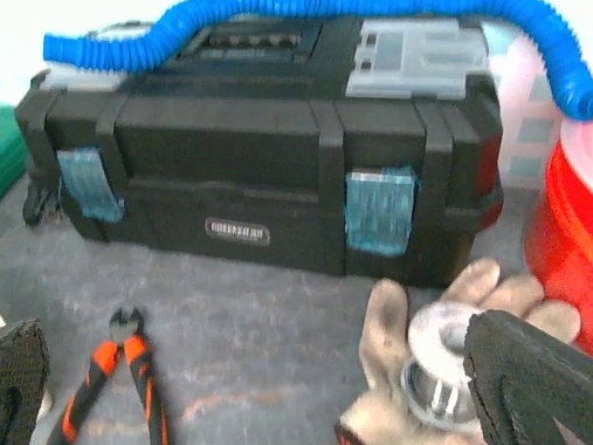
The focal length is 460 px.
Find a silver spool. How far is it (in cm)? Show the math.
Location: (433, 378)
Endpoints: (440, 427), (441, 302)
Span in pixels = √((441 − 440)² + (427 − 302)²) = 125 px
Real span ≈ 8.4 cm
Distance from the camera = focal length × real span ÷ span in pixels = 460 × 8.4 ÷ 125 = 30.9 cm
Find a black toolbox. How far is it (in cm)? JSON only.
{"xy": [329, 145], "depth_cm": 30.6}
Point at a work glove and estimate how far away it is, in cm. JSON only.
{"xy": [378, 426], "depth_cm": 30.1}
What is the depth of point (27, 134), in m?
0.40
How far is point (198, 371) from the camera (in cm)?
37.1
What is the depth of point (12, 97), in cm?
68.8
